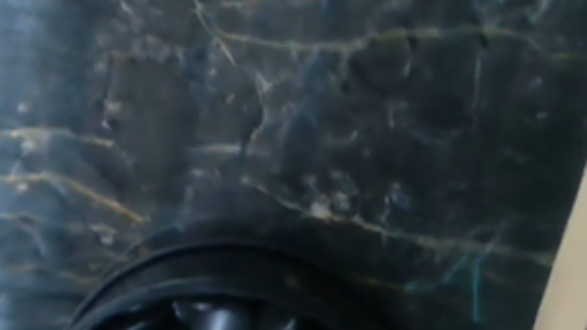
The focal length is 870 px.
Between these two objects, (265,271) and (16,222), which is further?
(16,222)

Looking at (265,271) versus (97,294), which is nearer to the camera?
(265,271)

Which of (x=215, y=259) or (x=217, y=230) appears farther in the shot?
(x=217, y=230)

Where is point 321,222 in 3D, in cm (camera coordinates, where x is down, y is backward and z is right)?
(2.0, -29.6, 0.9)

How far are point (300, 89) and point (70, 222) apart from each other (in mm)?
93

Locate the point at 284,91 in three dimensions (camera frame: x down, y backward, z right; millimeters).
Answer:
(-24, -286, -3)

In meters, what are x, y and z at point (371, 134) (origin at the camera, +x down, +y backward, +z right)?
(-0.010, -0.288, 0.026)

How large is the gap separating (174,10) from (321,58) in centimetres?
5.0

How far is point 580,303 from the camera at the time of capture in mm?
298

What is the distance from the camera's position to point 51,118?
0.292 metres

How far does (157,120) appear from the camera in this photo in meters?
0.290

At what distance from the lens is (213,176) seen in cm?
29.4

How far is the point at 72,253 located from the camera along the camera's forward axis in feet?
0.996

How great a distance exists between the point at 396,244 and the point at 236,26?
0.297 ft

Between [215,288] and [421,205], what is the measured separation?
81mm

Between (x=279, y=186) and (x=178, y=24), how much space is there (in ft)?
0.206

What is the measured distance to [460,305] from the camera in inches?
11.84

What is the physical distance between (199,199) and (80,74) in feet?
0.189

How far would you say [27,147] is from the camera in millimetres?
295

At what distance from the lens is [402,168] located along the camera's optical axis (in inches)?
11.42

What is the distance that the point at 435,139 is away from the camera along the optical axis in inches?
11.30
